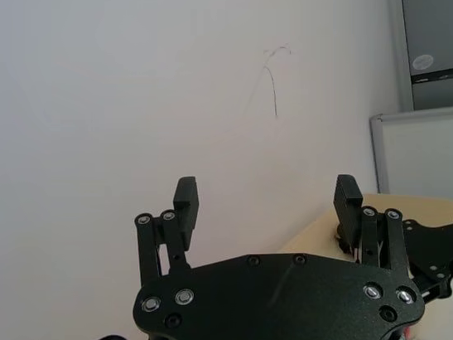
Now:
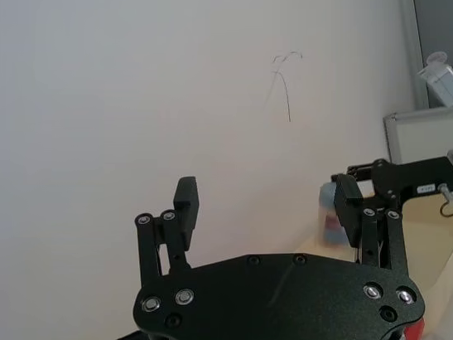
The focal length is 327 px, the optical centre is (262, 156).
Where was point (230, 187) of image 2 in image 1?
[213, 184]
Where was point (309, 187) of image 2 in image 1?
[294, 186]
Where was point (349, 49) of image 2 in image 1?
[337, 47]
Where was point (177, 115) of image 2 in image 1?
[158, 106]
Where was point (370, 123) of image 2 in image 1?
[356, 123]
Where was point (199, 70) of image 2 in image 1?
[183, 60]
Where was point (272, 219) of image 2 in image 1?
[256, 218]
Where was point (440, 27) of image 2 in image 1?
[427, 30]
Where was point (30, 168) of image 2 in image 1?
out of view
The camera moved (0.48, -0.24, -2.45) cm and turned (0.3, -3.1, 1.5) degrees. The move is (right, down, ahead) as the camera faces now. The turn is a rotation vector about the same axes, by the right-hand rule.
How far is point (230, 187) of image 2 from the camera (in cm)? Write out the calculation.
Match in image 1: (213, 184)
Lens distortion: small
Without the rotation = (213, 184) rotated by (-0.3, 3.1, -1.5) degrees = (232, 187)
Parallax in x = 232 - 230 = 2 px, too small to triangulate
Depth by eye ~ 59.3 cm
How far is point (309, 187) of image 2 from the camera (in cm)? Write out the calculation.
Match in image 1: (294, 186)
Lens distortion: small
Without the rotation = (294, 186) rotated by (-0.3, 3.1, -1.5) degrees = (313, 187)
Parallax in x = 313 - 309 = 4 px, too small to triangulate
Depth by eye ~ 78.0 cm
